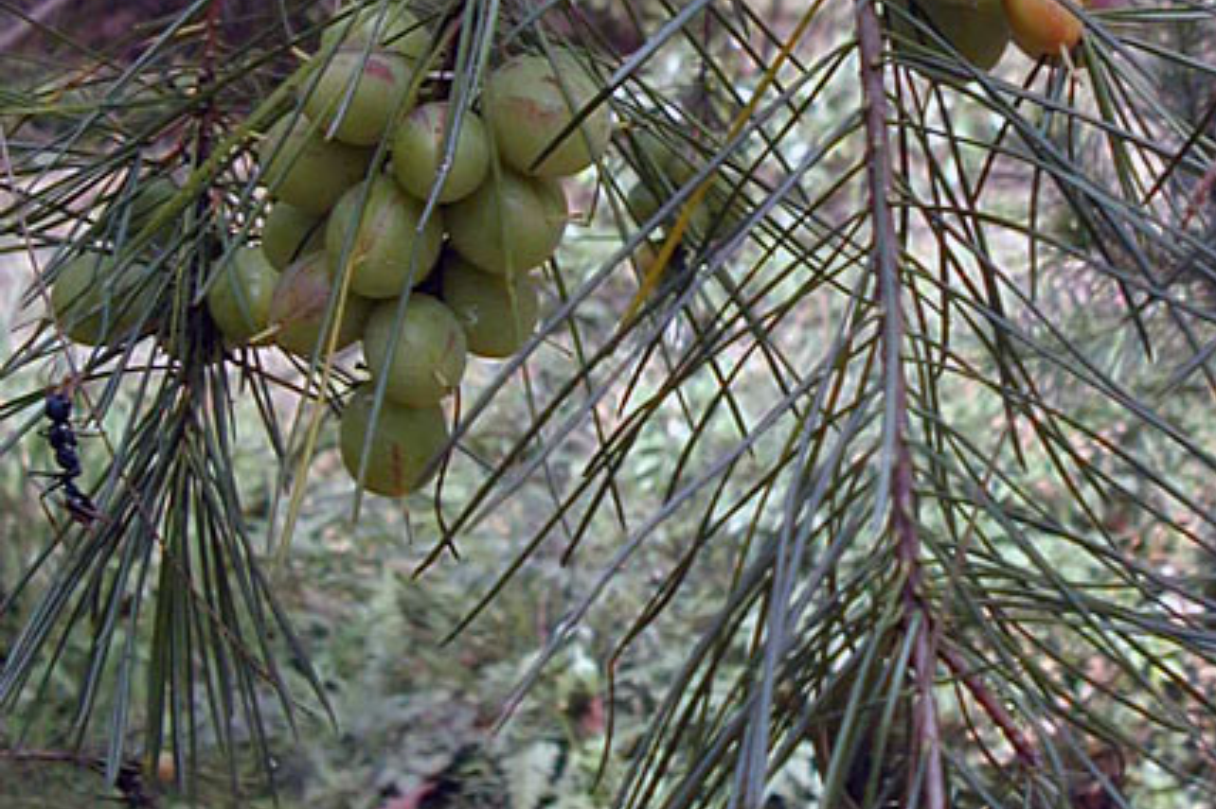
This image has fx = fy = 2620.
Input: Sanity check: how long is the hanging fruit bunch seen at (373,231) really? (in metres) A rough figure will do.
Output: about 0.05 m
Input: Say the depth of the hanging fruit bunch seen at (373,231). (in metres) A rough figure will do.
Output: about 0.23 m
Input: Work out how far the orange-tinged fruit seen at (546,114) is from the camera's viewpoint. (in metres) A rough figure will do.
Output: about 0.24 m
